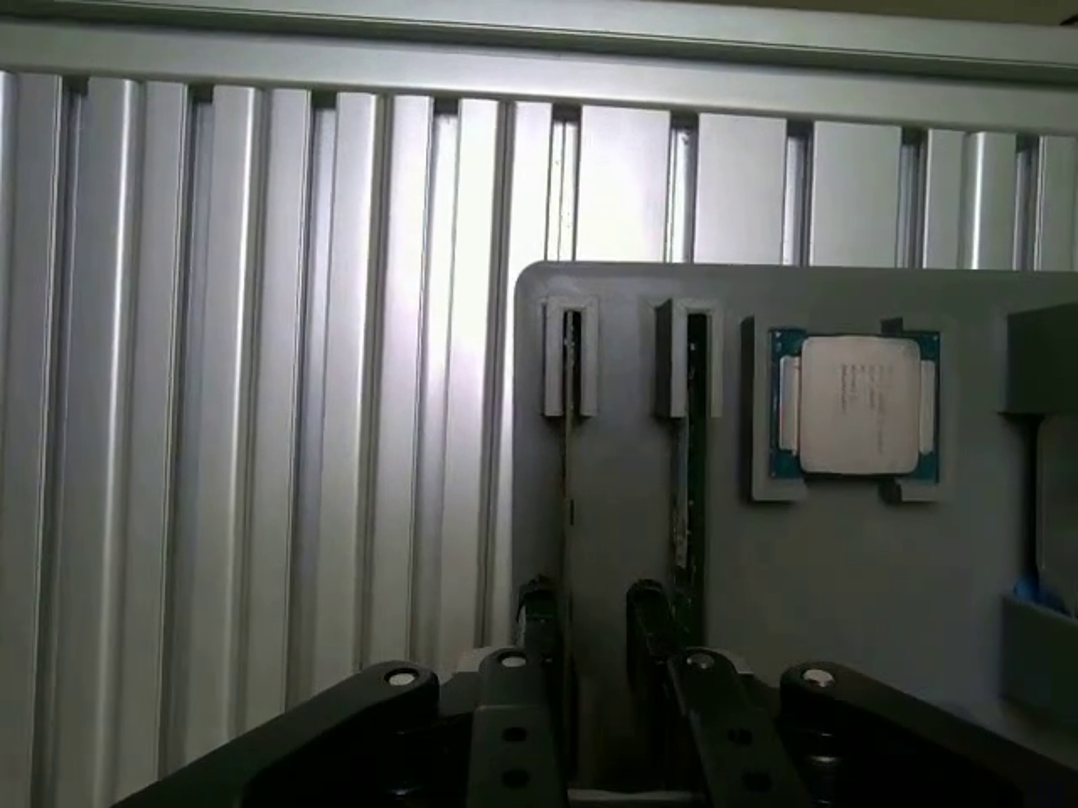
- What's the grasp width for the square silver processor (cm)? Roughly is fine. Format: JSON
- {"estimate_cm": 4}
- From where this photo was taken, how far away is the square silver processor (cm)? Roughly is fine. Format: JSON
- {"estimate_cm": 20}
